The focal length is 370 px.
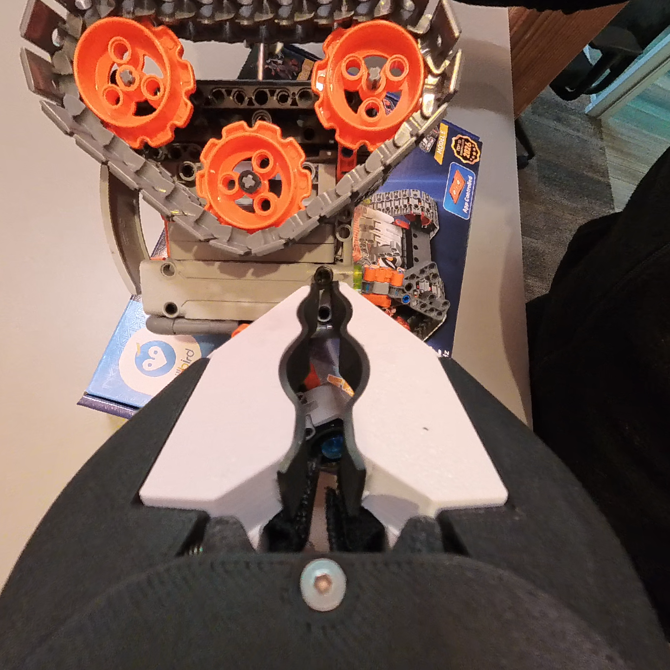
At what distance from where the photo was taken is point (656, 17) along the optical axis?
4.164 feet

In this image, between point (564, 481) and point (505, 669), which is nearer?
point (505, 669)

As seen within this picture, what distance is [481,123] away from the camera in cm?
44.3

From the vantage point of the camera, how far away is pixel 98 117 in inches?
4.34

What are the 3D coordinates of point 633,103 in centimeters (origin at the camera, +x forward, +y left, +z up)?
(233.7, -186.0, 144.5)

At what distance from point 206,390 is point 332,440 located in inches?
3.80

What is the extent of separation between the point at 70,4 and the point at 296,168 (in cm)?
8.1

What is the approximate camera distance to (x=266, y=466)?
0.069 metres

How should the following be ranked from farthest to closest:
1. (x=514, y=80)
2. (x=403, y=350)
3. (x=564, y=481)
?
(x=514, y=80) → (x=403, y=350) → (x=564, y=481)

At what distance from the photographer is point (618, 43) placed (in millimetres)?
1179

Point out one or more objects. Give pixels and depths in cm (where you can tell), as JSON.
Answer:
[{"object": "blue box", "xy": [425, 188], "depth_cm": 31.5}, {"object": "black pin-hole beam", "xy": [323, 309]}]

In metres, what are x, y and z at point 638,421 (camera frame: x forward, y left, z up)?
(0.257, -0.204, -0.058)

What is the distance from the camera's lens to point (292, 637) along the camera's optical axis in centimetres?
4.5

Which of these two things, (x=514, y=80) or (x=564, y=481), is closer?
(x=564, y=481)

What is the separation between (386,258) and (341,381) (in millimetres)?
141

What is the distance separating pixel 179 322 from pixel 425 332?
0.615 ft

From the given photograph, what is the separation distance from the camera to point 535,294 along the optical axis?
1707mm

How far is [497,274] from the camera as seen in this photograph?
393 mm
